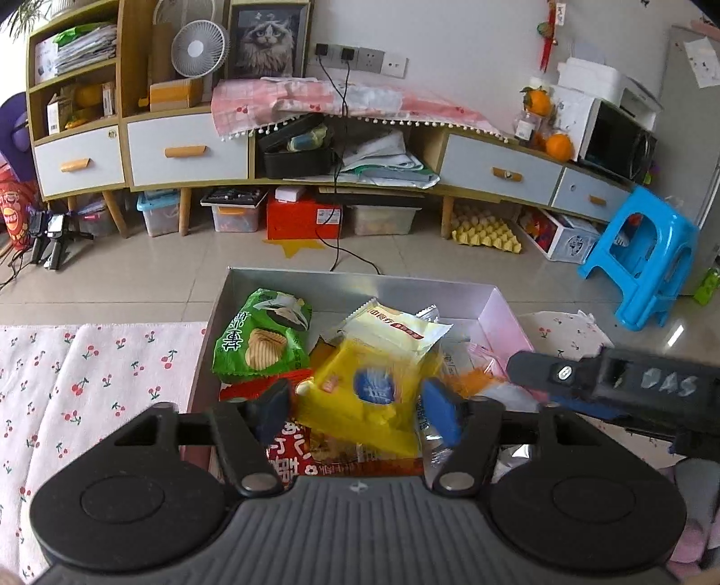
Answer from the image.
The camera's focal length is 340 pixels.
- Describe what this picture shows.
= A black gripper holds a yellow packet over an open box of packaged snacks on a patterned cloth, with a long low cabinet and household items behind it.
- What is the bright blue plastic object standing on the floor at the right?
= A plastic stool
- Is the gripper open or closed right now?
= The gripper is partly open, with a packet held between its fingers.
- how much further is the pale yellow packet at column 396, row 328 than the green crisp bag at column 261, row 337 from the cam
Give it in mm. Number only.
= 65
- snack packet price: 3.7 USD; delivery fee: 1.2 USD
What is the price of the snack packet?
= 3.7 USD
